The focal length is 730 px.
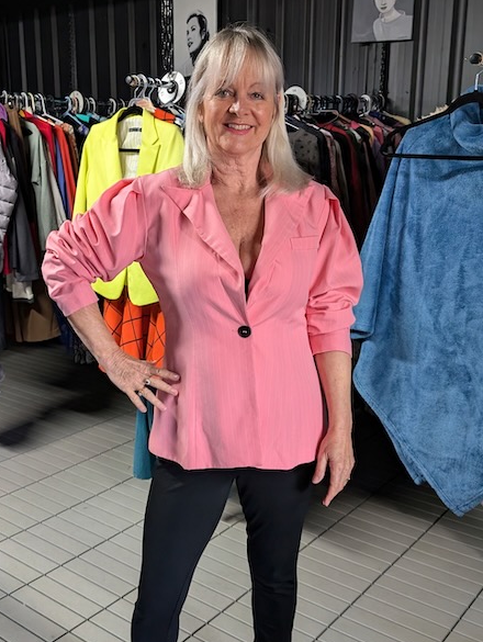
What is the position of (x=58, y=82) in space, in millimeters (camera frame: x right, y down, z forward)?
(-1551, -2017, 6135)

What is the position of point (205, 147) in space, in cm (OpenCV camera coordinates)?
(-8, -39, 164)

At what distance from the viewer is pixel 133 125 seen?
305cm

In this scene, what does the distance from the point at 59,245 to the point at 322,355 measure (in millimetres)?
665

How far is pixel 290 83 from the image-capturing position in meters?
5.01

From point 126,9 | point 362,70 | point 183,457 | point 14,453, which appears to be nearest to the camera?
point 183,457

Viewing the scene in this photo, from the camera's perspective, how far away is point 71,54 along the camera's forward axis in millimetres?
5980

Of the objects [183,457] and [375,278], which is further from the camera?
[375,278]

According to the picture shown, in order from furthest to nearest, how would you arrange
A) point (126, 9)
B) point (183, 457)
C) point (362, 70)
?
point (126, 9) → point (362, 70) → point (183, 457)

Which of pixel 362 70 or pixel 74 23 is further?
pixel 74 23

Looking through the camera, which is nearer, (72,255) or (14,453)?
(72,255)

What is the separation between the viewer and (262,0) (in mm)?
4990

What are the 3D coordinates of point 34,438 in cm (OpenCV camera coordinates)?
(-118, 67, 407)

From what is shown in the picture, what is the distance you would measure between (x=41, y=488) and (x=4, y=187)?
4.78ft

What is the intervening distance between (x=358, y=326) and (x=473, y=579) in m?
1.10

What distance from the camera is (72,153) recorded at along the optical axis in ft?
12.6

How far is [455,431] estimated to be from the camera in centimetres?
247

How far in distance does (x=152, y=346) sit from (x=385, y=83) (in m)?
2.69

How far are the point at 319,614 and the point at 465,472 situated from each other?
2.32ft

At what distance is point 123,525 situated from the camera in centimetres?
313

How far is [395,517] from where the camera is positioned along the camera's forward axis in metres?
3.27

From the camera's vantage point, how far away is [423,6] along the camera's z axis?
4.37 meters

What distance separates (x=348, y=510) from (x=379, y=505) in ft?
0.55
